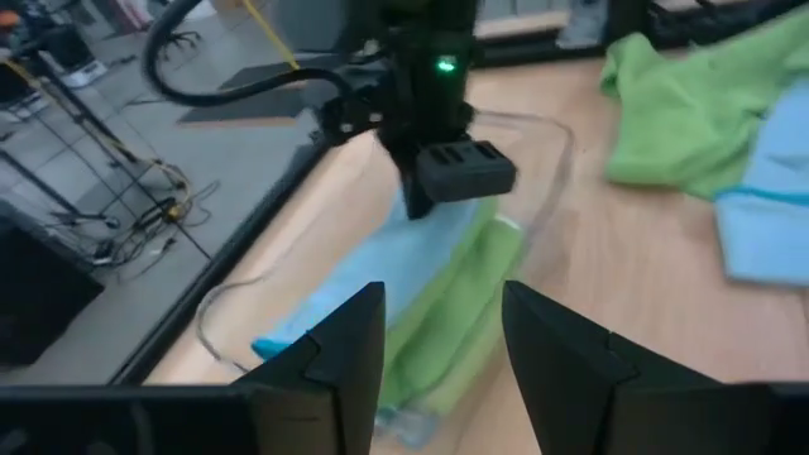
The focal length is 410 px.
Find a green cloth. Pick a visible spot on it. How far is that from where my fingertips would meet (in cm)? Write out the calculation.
Where the fingertips would meet: pixel (445, 303), depth ≈ 11.0 cm
Green cloth: pixel (450, 343), depth ≈ 26.2 cm
Ahead = object depth − fingertip depth = 26.2 − 11.0 = 15.2 cm
Right of the fingertips ≈ 1.7 cm
Down from the fingertips ≈ 5.3 cm
Total distance = √(ahead² + right² + down²) = √(15.2² + 1.7² + 5.3²) = 16.2 cm
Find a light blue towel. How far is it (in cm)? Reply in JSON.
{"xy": [762, 207], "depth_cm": 29.5}
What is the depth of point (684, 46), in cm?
48.3
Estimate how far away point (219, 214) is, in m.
2.245
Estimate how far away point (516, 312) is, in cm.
9.4
